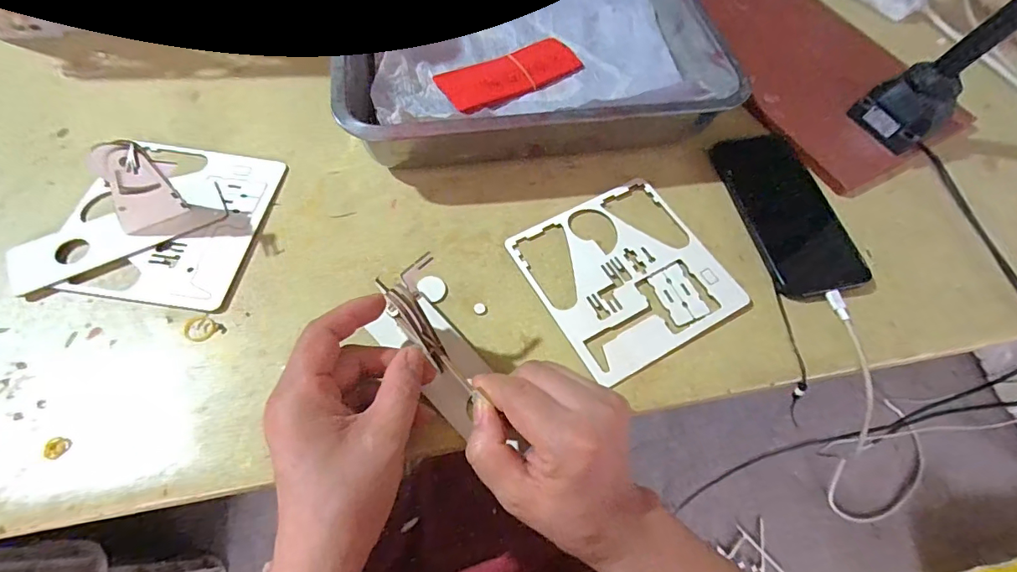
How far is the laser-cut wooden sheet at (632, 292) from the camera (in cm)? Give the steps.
Opposite edges: (574, 206), (673, 352)
True size ≈ 14.1 cm
Size in the image = √((673 - 574)² + (352 - 206)²) = 176 px
Focal length ≈ 470 px
Depth = focal length × true size / size in the image = 470 × 14.1 / 176 = 37.7 cm
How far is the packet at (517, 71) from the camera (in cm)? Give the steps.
Opposite edges: (445, 97), (576, 54)
True size ≈ 13.6 cm
Size in the image = √((576 - 445)² + (97 - 54)²) = 138 px
Depth = focal length × true size / size in the image = 470 × 13.6 / 138 = 46.3 cm
